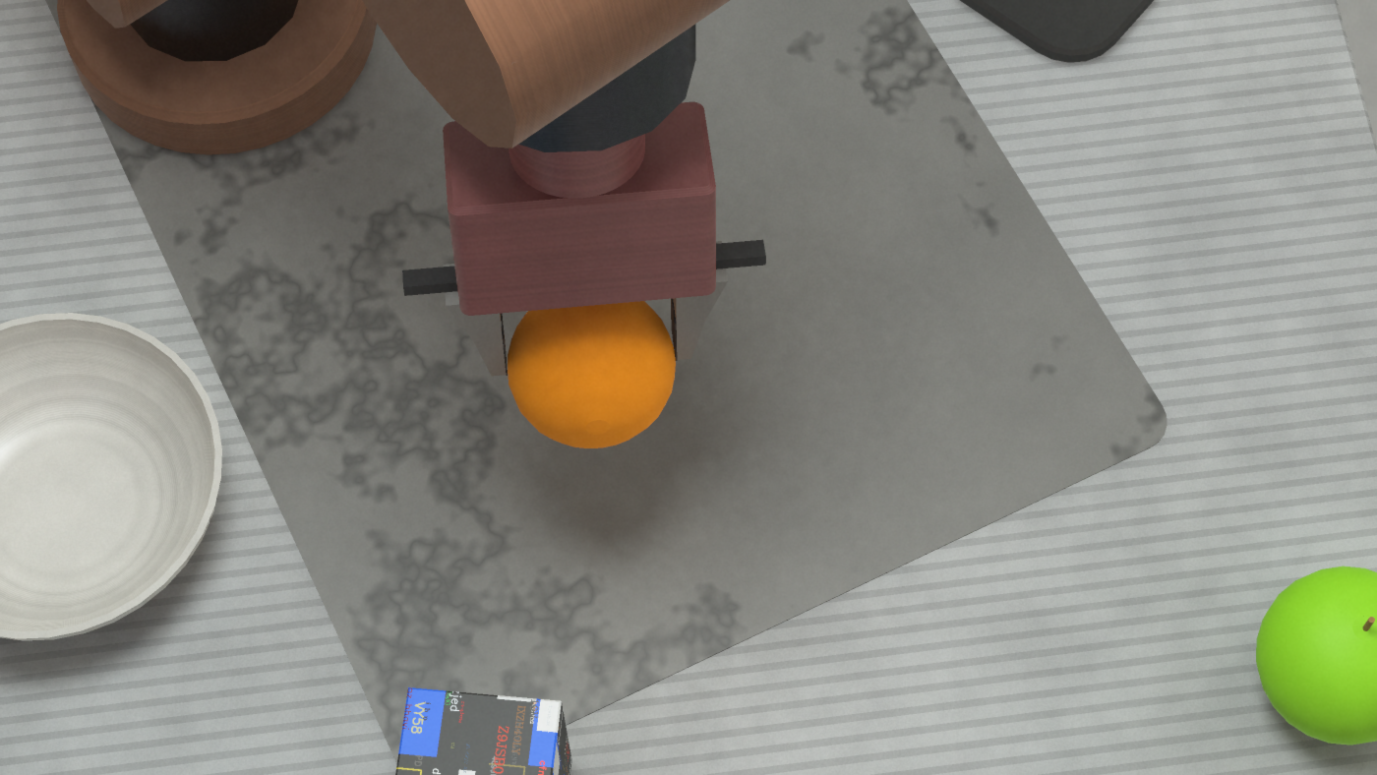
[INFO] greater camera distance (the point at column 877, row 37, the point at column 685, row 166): The point at column 877, row 37
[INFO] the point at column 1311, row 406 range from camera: 110.1 centimeters
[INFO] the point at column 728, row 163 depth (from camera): 115.3 centimeters
